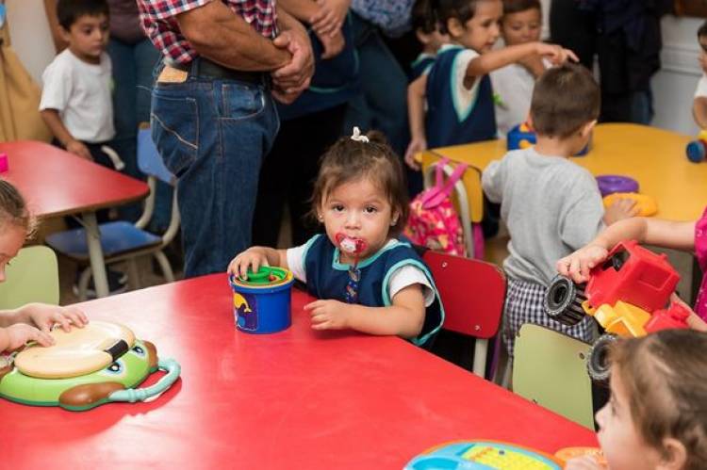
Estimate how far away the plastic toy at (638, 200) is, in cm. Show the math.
Opposite edges: (604, 197), (657, 212)
Physical span ≈ 15.3 cm
Apparent span = sqrt((657 - 604)^2 + (212 - 197)^2) = 55 px
Focal length ≈ 950 px
Distance = focal length * physical span / apparent span = 950 * 15.3 / 55 = 264.3 cm
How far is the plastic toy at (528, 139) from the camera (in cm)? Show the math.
Opposite edges: (506, 136), (590, 143)
Physical span ≈ 29.3 cm
Apparent span = sqrt((590 - 506)^2 + (143 - 136)^2) = 84 px
Distance = focal length * physical span / apparent span = 950 * 29.3 / 84 = 331.4 cm
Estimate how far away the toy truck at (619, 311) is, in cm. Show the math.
Opposite edges: (559, 322), (662, 254)
Physical span ≈ 19.6 cm
Apparent span = sqrt((662 - 559)^2 + (322 - 254)^2) = 123 px
Distance = focal length * physical span / apparent span = 950 * 19.6 / 123 = 151.4 cm
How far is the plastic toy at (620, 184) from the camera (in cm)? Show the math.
Opposite edges: (598, 187), (637, 182)
Physical span ≈ 11.8 cm
Apparent span = sqrt((637 - 598)^2 + (187 - 182)^2) = 39 px
Distance = focal length * physical span / apparent span = 950 * 11.8 / 39 = 287.4 cm
